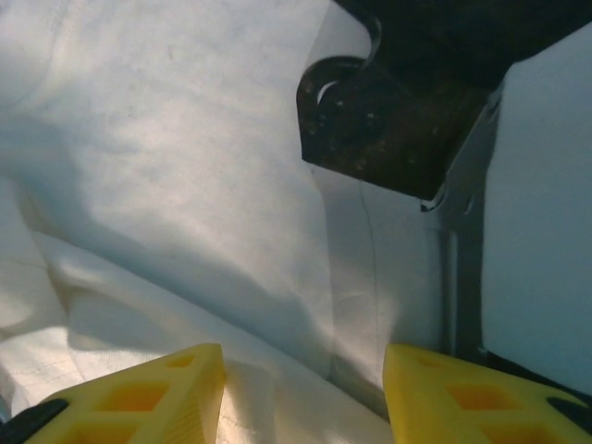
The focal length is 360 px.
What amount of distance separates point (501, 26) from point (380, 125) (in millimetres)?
28

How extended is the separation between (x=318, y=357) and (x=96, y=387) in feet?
0.20

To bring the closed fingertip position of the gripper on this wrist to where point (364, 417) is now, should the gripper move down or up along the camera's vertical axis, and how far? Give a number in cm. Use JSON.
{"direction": "down", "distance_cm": 1.9}

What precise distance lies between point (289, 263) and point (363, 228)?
2.6 cm

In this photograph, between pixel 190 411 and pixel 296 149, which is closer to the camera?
pixel 190 411

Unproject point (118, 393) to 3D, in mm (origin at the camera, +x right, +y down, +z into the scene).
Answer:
(-34, 32, 69)

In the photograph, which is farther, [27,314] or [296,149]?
[27,314]

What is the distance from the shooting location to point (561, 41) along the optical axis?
0.208ft

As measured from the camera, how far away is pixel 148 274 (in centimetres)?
14.0

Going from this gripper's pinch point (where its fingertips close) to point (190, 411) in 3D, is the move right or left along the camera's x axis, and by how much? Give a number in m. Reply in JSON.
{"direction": "left", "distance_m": 0.022}

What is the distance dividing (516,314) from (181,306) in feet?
0.33

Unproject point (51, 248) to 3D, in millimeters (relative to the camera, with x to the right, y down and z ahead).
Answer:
(-95, 9, 138)

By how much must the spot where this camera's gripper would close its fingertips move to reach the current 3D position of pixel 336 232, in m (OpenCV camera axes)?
(0.009, -0.033, 0.001)

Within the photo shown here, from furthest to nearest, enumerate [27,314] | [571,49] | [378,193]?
[27,314] > [378,193] > [571,49]

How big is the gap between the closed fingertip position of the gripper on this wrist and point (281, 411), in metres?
0.02

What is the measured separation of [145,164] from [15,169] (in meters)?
0.10

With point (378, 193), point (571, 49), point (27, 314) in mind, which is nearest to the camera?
point (571, 49)

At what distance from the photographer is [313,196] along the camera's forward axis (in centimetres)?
9.5

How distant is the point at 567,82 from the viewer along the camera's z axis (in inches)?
2.53

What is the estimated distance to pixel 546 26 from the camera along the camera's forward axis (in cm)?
6.3

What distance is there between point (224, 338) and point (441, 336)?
0.07 metres

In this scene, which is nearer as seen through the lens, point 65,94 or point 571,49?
point 571,49

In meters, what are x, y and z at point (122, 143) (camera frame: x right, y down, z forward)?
(-0.063, -0.030, 0.130)

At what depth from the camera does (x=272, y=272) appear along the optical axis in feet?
0.36

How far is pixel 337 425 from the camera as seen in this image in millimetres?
101

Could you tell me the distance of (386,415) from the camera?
0.326ft

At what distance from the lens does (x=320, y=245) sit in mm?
98
